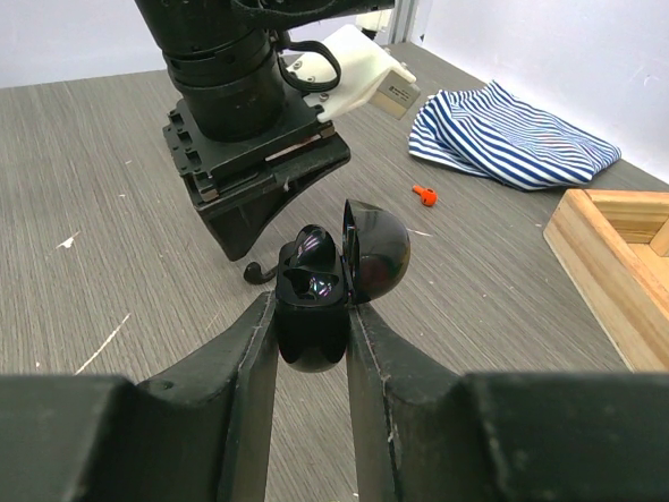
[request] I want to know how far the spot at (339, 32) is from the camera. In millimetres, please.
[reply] 279 mm
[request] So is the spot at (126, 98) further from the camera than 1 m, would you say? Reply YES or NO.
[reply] NO
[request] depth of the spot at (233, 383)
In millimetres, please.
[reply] 75 mm
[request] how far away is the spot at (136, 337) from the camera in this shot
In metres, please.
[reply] 0.288 m
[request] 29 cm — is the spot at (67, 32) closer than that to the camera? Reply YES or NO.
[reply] NO
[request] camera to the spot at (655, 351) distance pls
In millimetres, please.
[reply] 293 mm
